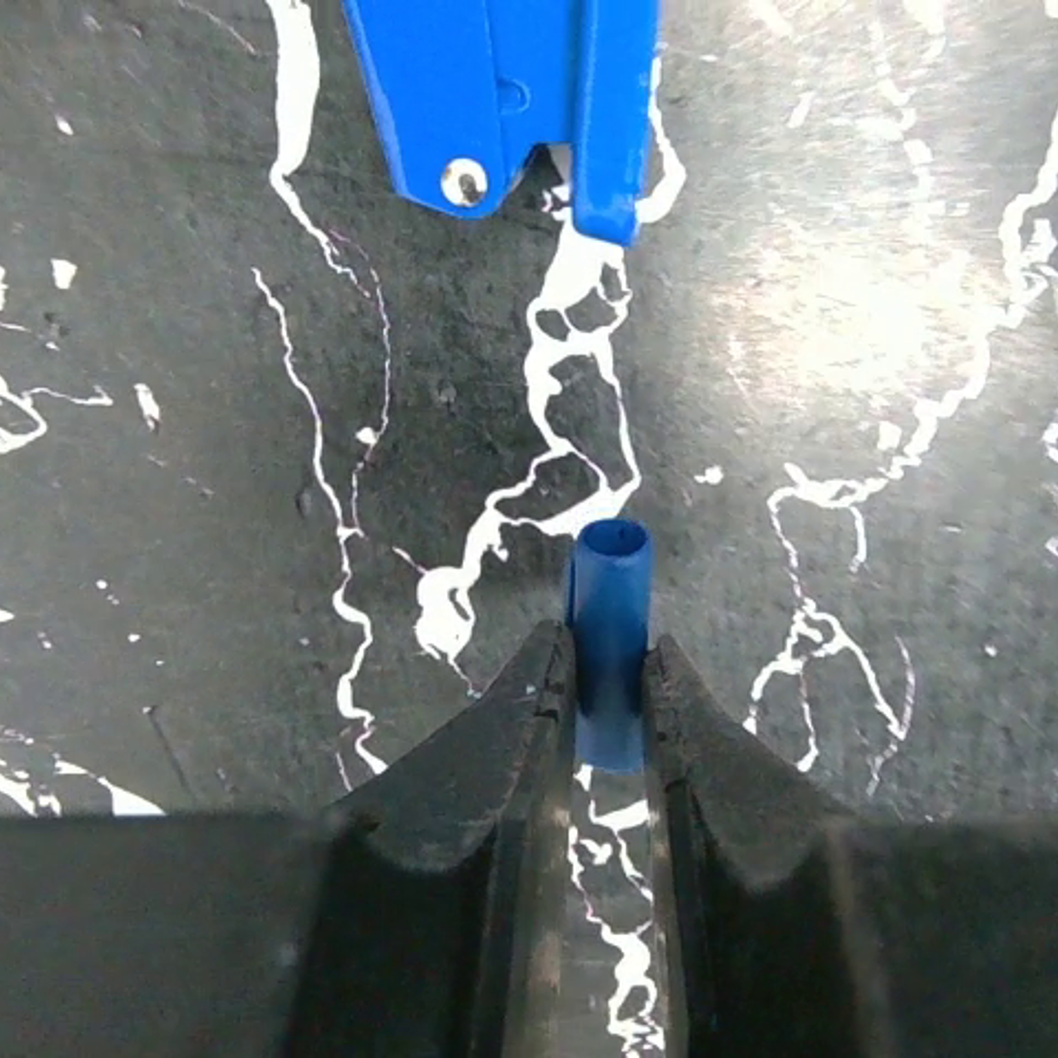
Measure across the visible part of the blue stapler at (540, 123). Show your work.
True size ≈ 3.4 cm
Endpoints: (378, 123), (649, 123)
Size in the image = 649 - 378 = 271 px
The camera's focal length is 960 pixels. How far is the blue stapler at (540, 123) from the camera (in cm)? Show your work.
Distance from the camera = focal length × true size / size in the image = 960 × 3.4 / 271 = 12.0 cm
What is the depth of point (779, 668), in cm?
19.1
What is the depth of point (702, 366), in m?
0.161
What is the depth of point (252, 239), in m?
0.149
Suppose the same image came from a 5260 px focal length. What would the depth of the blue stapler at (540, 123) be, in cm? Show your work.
Distance from the camera = focal length × true size / size in the image = 5260 × 3.4 / 271 = 66.0 cm
